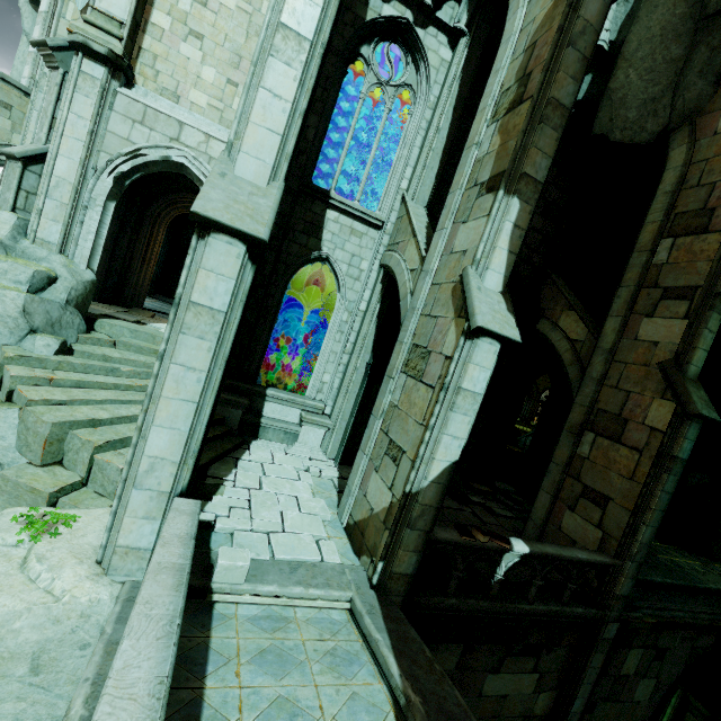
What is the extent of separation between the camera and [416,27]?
10.4 metres

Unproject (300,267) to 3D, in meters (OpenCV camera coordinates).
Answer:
(-1.82, -2.81, 10.91)

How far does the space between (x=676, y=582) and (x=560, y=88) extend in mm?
11636

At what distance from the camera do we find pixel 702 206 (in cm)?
873

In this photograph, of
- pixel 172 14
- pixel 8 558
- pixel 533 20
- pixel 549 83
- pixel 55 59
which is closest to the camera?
pixel 8 558

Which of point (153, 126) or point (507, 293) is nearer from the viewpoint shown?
point (507, 293)

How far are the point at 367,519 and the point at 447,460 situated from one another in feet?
7.69

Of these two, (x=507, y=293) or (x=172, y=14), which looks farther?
(x=172, y=14)

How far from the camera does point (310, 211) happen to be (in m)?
10.6

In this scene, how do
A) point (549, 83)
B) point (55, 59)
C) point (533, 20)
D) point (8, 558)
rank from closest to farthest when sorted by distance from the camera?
point (8, 558)
point (549, 83)
point (533, 20)
point (55, 59)

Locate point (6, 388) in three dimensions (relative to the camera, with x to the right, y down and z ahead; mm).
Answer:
(-6907, 538, 7027)

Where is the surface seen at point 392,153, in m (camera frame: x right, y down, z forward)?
(1.26, -8.12, 14.16)

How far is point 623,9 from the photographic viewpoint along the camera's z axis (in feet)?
35.3

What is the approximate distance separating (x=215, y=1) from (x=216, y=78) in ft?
5.66

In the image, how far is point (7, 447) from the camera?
21.6 ft

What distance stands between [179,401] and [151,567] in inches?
77.9

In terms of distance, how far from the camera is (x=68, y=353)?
28.0 ft

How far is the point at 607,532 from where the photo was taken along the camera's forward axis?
8.57 meters

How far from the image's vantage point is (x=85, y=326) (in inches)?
357

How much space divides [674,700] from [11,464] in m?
19.9

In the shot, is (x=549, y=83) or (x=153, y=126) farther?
(x=153, y=126)

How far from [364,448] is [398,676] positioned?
13.8ft

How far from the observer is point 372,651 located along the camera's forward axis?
17.2 feet
